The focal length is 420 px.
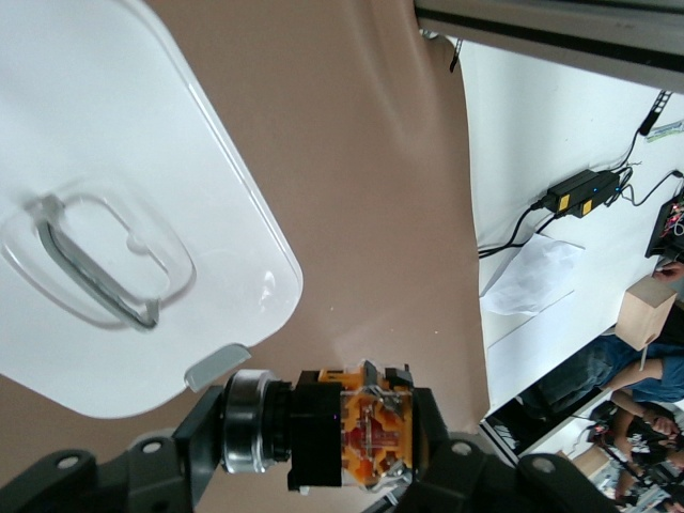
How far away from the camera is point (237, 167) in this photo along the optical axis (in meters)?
0.31

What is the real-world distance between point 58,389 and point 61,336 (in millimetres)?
57

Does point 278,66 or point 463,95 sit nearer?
point 278,66

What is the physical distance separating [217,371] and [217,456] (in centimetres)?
27.4

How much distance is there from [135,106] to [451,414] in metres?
1.09

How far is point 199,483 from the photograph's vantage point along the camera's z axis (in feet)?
0.41

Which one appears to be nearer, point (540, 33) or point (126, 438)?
point (540, 33)

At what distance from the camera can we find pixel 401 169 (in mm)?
577

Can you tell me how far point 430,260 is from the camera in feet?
2.35

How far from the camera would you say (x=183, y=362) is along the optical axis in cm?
38.0

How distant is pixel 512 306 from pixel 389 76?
646 mm

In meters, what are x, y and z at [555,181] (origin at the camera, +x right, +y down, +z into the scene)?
(0.394, -0.150, 0.772)

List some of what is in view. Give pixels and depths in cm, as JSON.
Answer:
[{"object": "switch", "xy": [342, 426], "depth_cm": 13.2}]

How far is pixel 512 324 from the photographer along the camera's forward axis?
1017mm

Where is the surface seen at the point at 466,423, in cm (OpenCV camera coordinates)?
(35.4, 47.6, 120.6)

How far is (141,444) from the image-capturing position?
0.11m

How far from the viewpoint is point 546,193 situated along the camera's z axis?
30.76 inches

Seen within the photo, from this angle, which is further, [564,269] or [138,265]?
[564,269]
